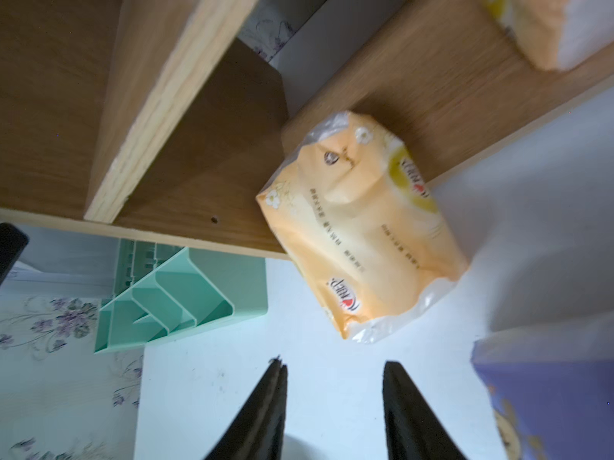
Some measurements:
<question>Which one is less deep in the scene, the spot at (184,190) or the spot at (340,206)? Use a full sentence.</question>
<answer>In the depth comparison of the spot at (184,190) and the spot at (340,206), the closer one is the spot at (340,206).</answer>
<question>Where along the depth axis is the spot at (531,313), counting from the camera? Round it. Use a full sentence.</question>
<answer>Relative to the camera, the spot at (531,313) sits at a depth of 0.13 meters.</answer>
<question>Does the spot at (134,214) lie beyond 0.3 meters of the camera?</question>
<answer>no</answer>
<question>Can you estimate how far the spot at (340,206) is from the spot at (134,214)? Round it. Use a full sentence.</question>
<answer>The straight-line distance between the spot at (134,214) and the spot at (340,206) is 0.11 meters.</answer>
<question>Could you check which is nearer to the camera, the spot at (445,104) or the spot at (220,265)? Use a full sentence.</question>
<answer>Weighing the spot at (445,104) against the spot at (220,265) for camera distance, the nearer is the spot at (445,104).</answer>
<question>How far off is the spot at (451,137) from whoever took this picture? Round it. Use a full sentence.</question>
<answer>Along the camera's viewing axis, the spot at (451,137) is 0.17 meters out.</answer>
